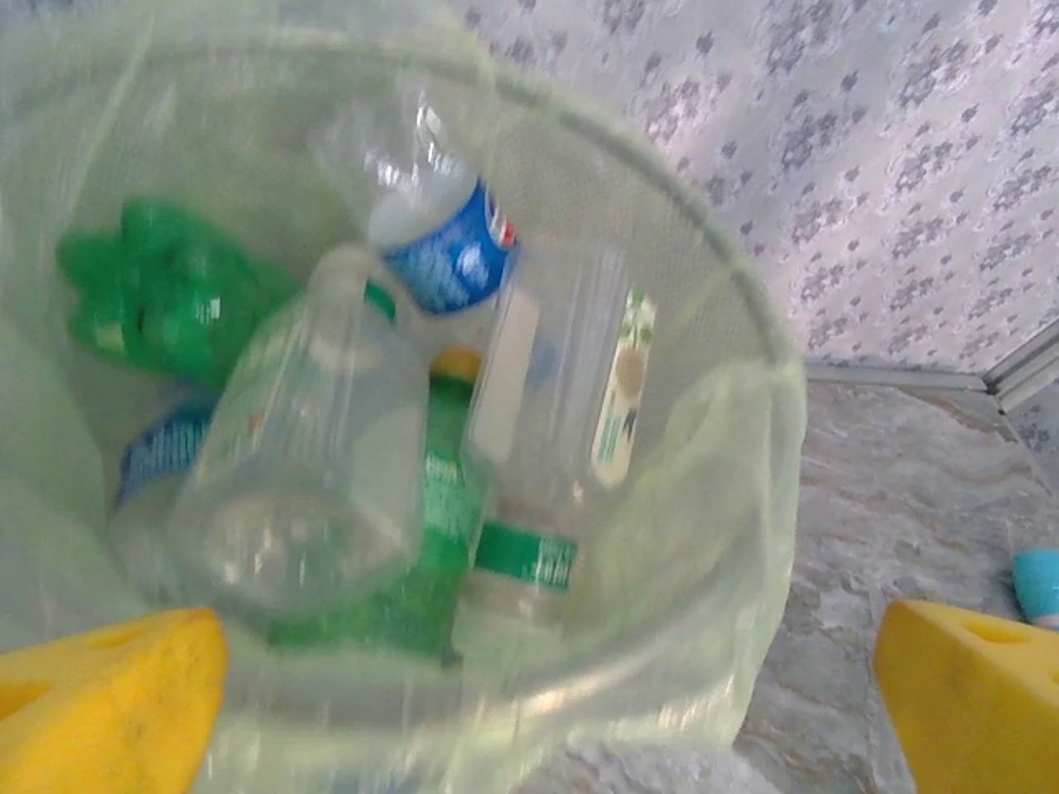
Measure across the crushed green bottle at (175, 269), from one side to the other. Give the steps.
Real size ≈ 5.8 cm
Opposite edges: (118, 358), (207, 222)
Apparent size = √((207 − 118)² + (358 − 222)²) = 163 px
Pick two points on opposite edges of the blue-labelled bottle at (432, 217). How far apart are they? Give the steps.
Real size ≈ 5.5 cm
Opposite edges: (374, 250), (487, 188)
Apparent size = √((487 − 374)² + (250 − 188)²) = 129 px
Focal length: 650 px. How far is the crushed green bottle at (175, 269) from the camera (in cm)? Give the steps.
Distance = focal length × real size / apparent size = 650 × 5.8 / 163 = 23.1 cm
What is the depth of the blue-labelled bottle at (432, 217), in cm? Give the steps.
Distance = focal length × real size / apparent size = 650 × 5.5 / 129 = 27.7 cm
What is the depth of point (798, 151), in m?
0.478
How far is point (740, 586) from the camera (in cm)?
15.9
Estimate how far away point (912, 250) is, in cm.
59.5
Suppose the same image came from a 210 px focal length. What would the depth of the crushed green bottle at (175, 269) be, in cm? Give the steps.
Distance = focal length × real size / apparent size = 210 × 5.8 / 163 = 7.5 cm
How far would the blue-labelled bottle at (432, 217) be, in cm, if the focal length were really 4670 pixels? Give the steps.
Distance = focal length × real size / apparent size = 4670 × 5.5 / 129 = 199.1 cm
